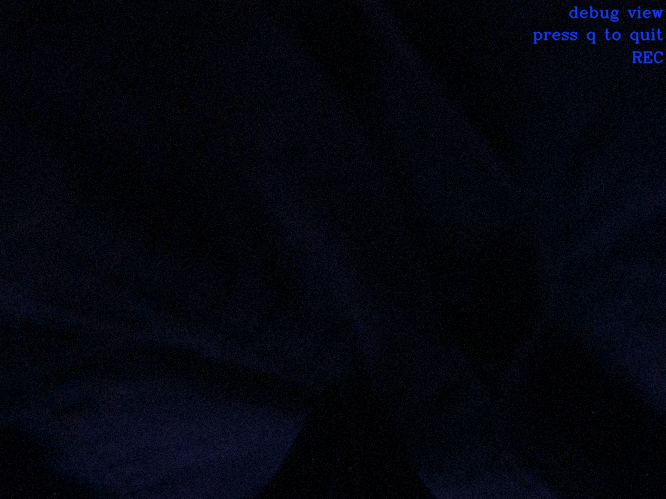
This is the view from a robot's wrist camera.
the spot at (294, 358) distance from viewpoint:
122 mm
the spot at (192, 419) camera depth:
137 mm
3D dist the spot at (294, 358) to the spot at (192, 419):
41 mm
